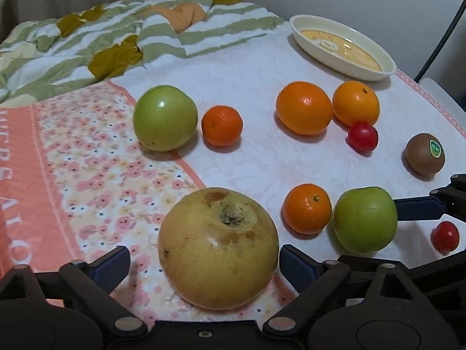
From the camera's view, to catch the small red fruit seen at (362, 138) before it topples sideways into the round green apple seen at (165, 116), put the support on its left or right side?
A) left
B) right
A
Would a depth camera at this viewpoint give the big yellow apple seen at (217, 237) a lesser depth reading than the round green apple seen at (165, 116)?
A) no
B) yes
B
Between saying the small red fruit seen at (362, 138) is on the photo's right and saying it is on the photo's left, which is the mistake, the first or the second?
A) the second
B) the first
A
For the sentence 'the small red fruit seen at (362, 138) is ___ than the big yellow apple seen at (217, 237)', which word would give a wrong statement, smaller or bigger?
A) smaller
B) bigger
B
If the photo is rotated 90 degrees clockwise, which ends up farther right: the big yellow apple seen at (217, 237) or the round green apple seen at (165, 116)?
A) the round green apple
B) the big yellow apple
A
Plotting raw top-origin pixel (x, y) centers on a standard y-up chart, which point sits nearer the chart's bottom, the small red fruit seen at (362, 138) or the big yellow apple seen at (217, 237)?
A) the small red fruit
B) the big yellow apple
A
